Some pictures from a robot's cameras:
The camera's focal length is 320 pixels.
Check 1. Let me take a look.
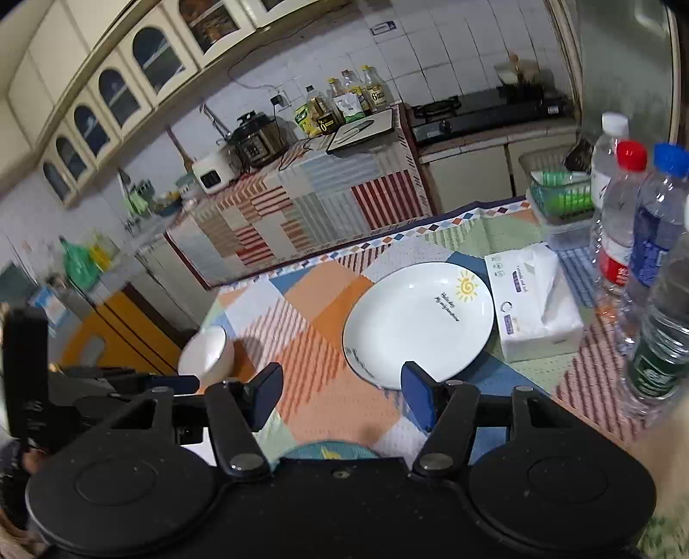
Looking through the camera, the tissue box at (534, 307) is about 295 mm away.
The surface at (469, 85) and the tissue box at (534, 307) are 1436 mm apart.
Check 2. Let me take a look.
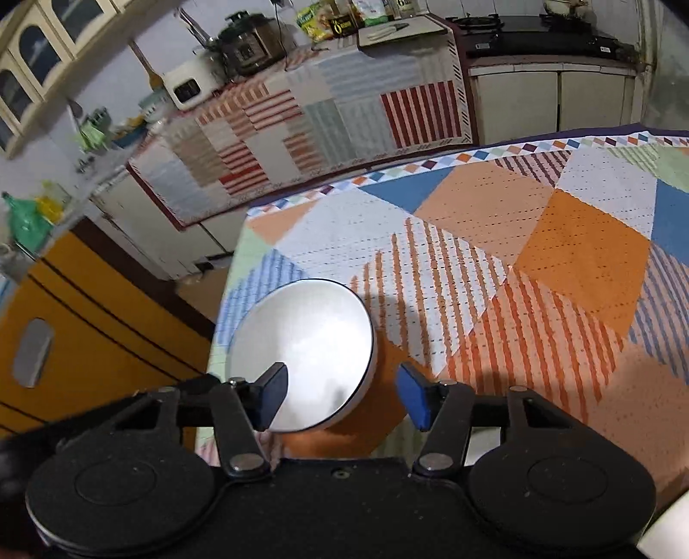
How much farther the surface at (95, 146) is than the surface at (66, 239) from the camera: 937 mm.
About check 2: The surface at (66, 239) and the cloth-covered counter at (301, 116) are 882 mm apart.
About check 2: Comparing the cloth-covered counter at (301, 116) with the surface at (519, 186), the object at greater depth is the cloth-covered counter at (301, 116).
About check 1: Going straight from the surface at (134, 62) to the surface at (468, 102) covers 1612 mm.
